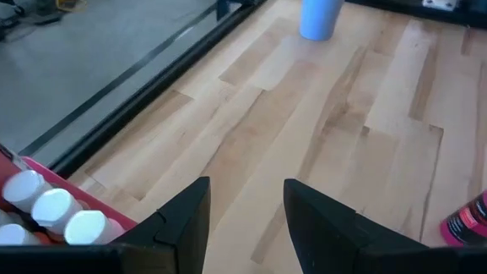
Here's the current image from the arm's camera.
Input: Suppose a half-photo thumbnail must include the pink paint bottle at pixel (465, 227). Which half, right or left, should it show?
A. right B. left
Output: A.
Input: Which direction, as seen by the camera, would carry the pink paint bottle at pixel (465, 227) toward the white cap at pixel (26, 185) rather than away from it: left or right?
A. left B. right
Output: A.
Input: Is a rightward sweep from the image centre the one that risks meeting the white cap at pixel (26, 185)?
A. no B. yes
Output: A.
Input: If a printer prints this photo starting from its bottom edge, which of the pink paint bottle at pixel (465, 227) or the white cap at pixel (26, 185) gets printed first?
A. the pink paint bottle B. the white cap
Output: A.
